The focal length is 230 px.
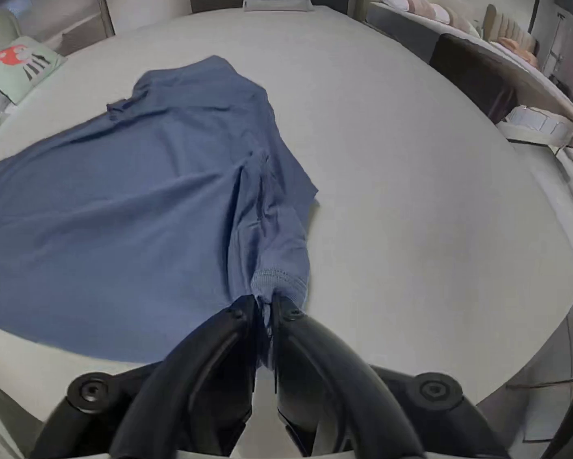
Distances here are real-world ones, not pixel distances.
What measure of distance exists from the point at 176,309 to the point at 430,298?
0.190 meters

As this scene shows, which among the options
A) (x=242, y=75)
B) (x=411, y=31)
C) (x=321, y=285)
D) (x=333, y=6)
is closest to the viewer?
(x=321, y=285)

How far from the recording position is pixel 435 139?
25.2 centimetres

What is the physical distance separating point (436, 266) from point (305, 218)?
0.121m

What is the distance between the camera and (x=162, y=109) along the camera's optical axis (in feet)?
0.816

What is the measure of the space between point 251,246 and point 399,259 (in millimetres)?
118

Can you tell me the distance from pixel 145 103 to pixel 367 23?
277.0 cm

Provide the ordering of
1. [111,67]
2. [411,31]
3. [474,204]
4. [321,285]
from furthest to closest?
[411,31] > [111,67] > [474,204] > [321,285]

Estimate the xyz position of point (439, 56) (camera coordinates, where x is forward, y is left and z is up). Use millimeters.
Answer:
(1063, -1104, 1139)

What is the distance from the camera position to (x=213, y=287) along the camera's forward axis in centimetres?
15.1

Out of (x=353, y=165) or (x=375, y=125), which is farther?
(x=375, y=125)

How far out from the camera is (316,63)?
345mm

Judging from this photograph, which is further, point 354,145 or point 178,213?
point 354,145

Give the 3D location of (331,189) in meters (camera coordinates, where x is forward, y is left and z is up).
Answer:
(0.202, -0.041, 0.035)

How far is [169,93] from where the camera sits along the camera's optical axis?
0.887 feet

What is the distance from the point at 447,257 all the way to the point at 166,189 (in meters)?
0.254

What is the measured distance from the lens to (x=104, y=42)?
26.06 inches

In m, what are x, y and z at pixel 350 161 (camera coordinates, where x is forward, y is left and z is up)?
(0.219, -0.065, 0.066)

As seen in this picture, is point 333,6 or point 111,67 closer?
point 111,67

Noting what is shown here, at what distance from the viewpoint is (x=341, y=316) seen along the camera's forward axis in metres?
0.154

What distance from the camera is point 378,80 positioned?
326mm

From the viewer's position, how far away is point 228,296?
0.148 meters

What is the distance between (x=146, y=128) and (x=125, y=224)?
0.477ft
